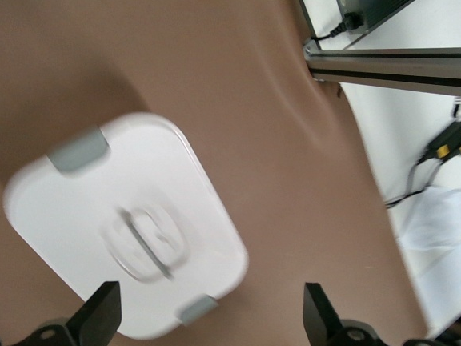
the box @ x=157, y=179 depth from viewpoint (cm):
40.6
estimated width of the box @ x=157, y=179 (cm):
23.6
